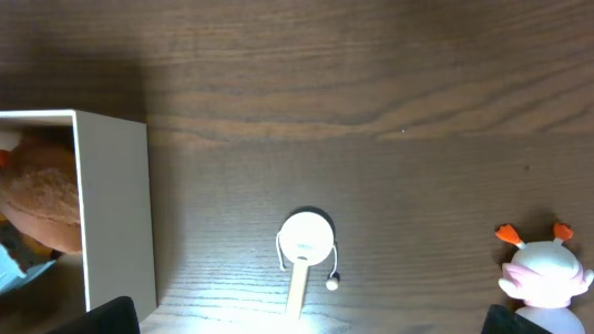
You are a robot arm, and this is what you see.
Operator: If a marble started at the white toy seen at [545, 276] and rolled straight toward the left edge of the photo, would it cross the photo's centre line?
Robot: yes
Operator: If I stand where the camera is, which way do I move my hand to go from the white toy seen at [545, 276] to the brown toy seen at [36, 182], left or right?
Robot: left
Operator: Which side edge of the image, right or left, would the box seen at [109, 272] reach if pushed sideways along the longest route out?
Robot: right
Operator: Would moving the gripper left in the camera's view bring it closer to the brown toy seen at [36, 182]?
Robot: yes
